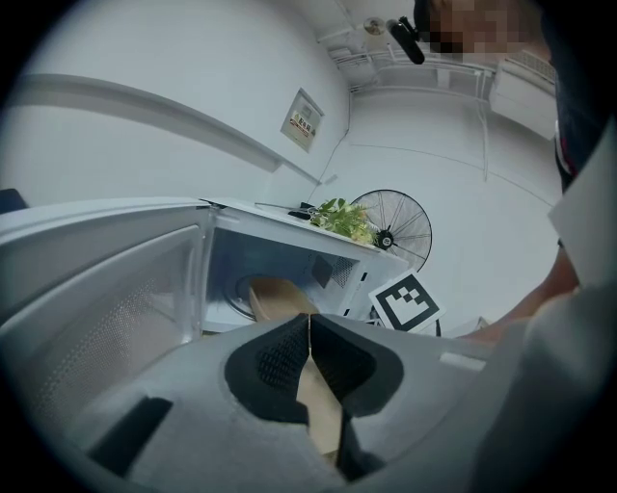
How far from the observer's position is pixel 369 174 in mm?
1570

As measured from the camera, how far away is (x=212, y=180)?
99.3cm

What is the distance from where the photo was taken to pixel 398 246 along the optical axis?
1.072 meters

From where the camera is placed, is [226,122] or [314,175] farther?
[314,175]

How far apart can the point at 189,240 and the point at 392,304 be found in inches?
9.07

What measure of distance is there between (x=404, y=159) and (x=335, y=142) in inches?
35.75

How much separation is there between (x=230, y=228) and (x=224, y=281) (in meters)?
0.227

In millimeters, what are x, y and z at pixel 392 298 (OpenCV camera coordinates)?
(95, 59, 144)

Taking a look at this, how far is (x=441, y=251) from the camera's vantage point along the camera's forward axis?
3.698 ft

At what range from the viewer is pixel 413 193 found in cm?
130.2

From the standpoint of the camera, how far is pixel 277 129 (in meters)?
1.075

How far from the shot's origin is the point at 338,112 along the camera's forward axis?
4.900 ft

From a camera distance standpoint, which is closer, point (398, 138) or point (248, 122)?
point (248, 122)

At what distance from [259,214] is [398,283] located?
0.204 metres

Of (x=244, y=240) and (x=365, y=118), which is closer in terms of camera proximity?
(x=244, y=240)

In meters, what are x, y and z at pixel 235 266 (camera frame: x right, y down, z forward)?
(-0.233, 0.069, 0.439)

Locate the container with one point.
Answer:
(275, 294)

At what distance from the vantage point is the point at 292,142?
1.256 metres
